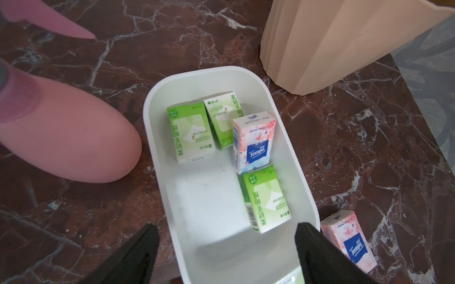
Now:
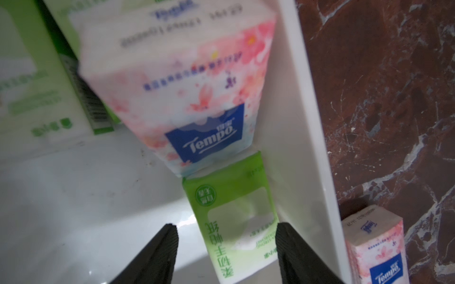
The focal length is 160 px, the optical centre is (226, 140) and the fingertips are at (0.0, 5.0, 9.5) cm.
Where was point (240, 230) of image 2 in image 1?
[267, 198]
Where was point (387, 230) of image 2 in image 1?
[346, 216]
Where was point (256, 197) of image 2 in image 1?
[273, 183]
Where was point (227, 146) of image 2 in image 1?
[260, 158]
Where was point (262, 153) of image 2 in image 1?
[273, 165]
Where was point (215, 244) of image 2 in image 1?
[257, 204]
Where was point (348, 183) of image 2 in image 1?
[322, 194]
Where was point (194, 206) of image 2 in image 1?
[247, 184]
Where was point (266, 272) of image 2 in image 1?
[285, 229]
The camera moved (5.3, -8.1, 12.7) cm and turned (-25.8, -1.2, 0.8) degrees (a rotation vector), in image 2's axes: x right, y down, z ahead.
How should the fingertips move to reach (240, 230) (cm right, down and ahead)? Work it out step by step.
Same point in image 1: (267, 198)
Lens distortion: small
With the camera's turn undone = (267, 198) rotated by (25.8, 1.2, -0.8) degrees = (269, 123)
Shift in y = 123 - 230 = -107 px
Pixels from centre = 123 - 140 = -17 px
Depth = (focal length · move down - pixels from centre · move ahead) / shift = (160 · (-8.1) - (-17) · 12.7) / (-107) = (-1296 - (-215.9)) / (-107) = -1080.1 / (-107) = 10.1 cm
Right of the camera ≈ 0.9 cm
Down from the camera ≈ 5.4 cm
From the fingertips = (right, down, depth) - fingertips = (0.9, 5.4, 10.1) - (0.0, 5.0, 9.5) = (0.9, 0.4, 0.6) cm
Is that point where the fingertips would close? yes
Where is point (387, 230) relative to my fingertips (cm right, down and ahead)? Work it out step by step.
Same point in image 1: (346, 216)
Lens distortion: small
With the camera's turn undone = (346, 216) rotated by (25.8, 1.2, -0.8) degrees = (340, 138)
Shift in y = 138 - 230 = -92 px
Pixels from centre = 138 - 140 = -2 px
Depth = (focal length · move down - pixels from centre · move ahead) / shift = (160 · (-8.1) - (-2) · 12.7) / (-92) = (-1296 - (-25.4)) / (-92) = -1270.6 / (-92) = 13.8 cm
Right of the camera ≈ 13.9 cm
Down from the camera ≈ 7.3 cm
From the fingertips = (right, down, depth) - fingertips = (13.9, 7.3, 13.8) - (0.0, 5.0, 9.5) = (13.9, 2.3, 4.3) cm
Is that point where the fingertips would close? no
